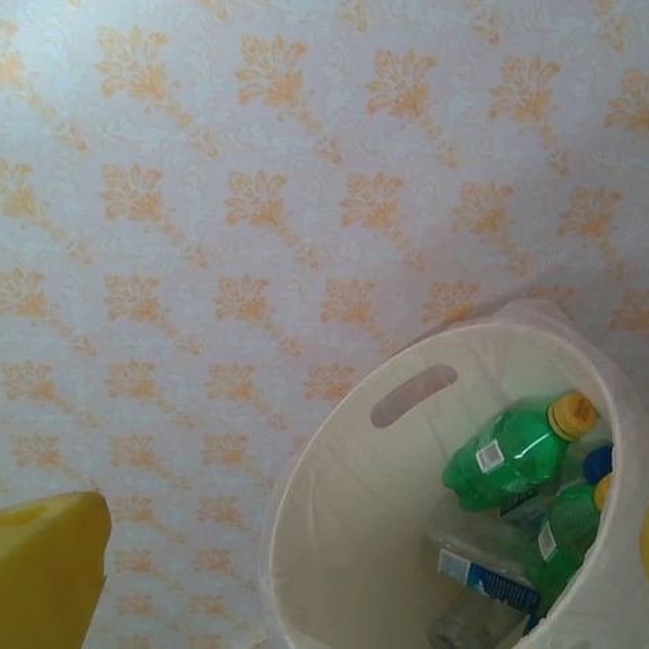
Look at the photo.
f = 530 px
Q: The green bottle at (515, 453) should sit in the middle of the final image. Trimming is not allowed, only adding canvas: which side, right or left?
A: Right.
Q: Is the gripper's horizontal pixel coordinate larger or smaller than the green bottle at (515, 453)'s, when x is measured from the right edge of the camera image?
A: Larger.
